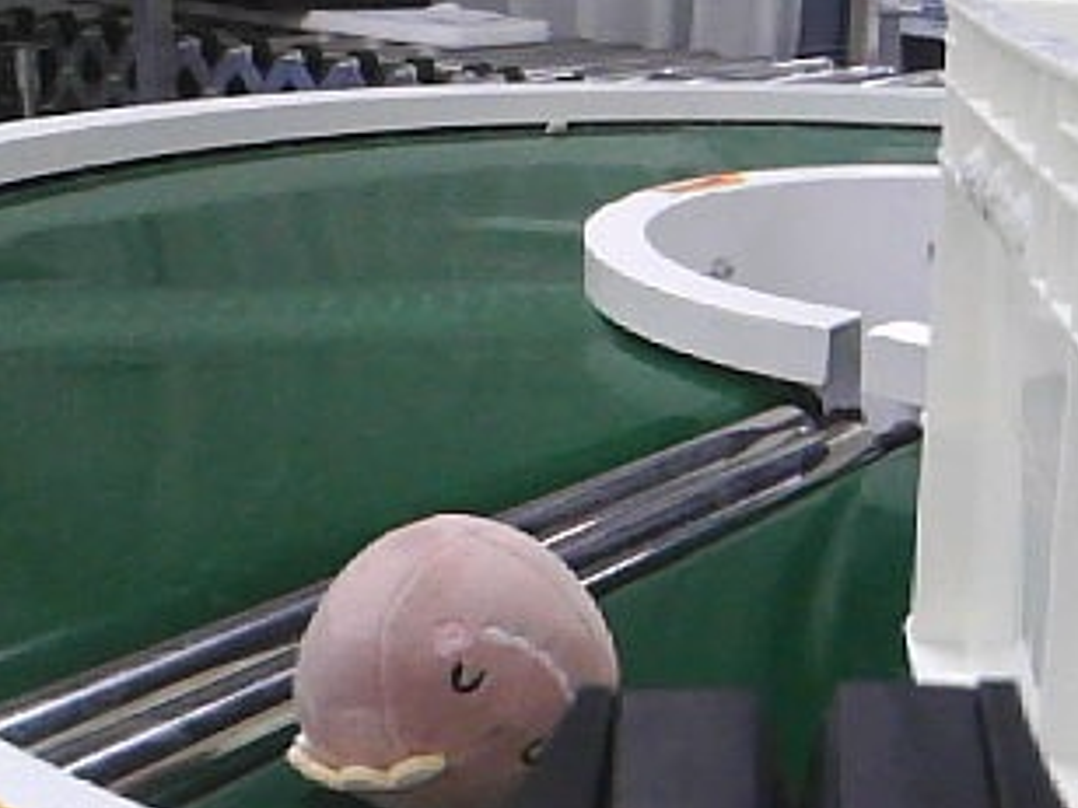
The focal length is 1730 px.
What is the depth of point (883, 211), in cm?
122.6
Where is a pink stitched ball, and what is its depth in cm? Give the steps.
Location: (456, 638)
Opposite edges: (331, 786), (549, 549)
Size in the image = sqrt((549 - 331)^2 + (786 - 549)^2) = 322 px
Physical size: about 8.4 cm
Depth = focal length * physical size / size in the image = 1730 * 8.4 / 322 = 45.1 cm
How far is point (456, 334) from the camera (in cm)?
96.9
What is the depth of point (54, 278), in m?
1.08
